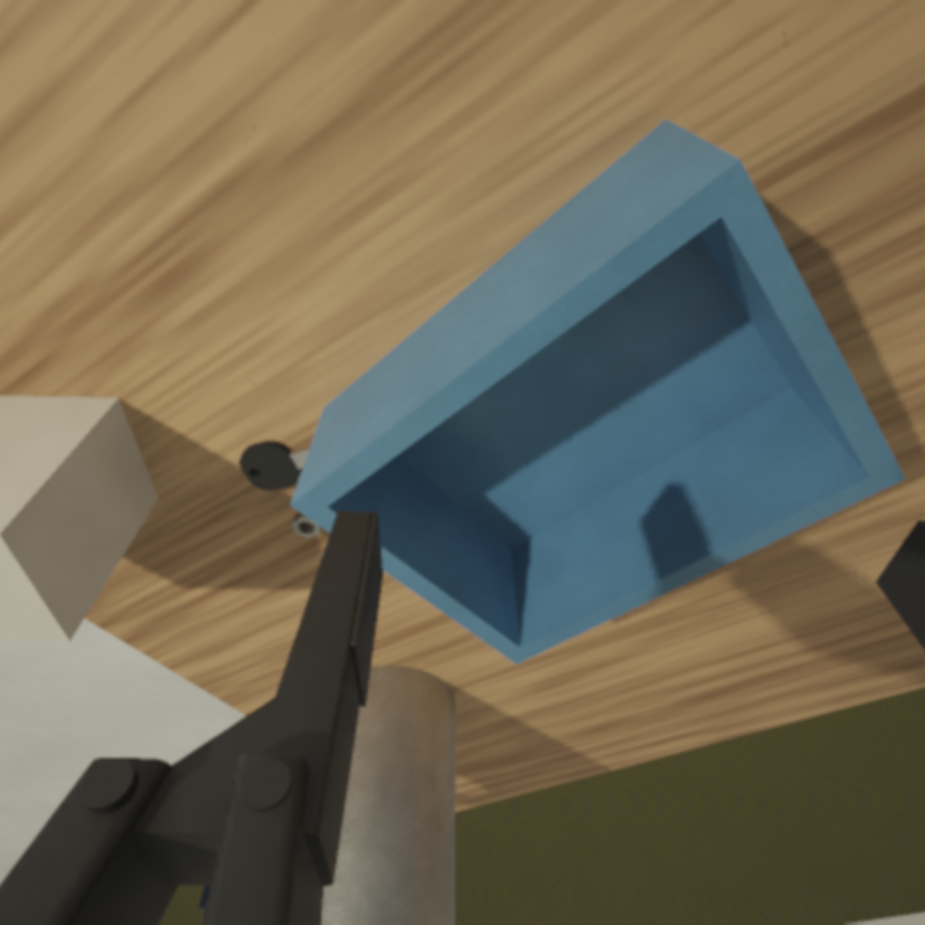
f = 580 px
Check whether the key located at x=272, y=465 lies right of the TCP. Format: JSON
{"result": false}
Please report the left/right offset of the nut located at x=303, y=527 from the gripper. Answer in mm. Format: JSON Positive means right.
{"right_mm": -90}
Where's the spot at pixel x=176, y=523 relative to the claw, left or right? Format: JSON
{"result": "left"}
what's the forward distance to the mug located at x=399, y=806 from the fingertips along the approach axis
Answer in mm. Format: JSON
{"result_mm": 33}
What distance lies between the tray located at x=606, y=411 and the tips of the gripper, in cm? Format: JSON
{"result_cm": 10.1}
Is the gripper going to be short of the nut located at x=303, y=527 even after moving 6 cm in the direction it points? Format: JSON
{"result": true}
